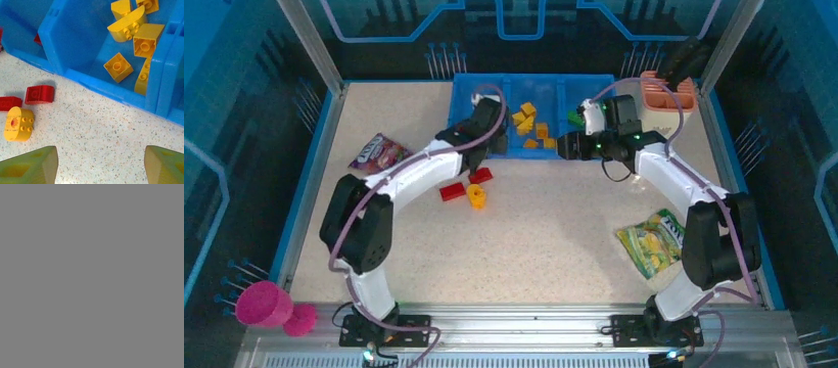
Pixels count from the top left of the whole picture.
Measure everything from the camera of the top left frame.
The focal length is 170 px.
How far back from the lens is the worktop at (102, 125)? (in centimetres) Format: JSON -> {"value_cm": 26.1}
Give me the width of the yellow brick at (18, 124), please. (in centimetres) Format: JSON -> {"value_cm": 5.1}
How far are the worktop at (102, 125) and the yellow brick at (18, 124) from each other? (in centimetres) Format: JSON -> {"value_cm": 15.4}
Guess how far the yellow brick at (18, 124) is from the lens. (in centimetres) Format: JSON -> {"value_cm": 29.6}
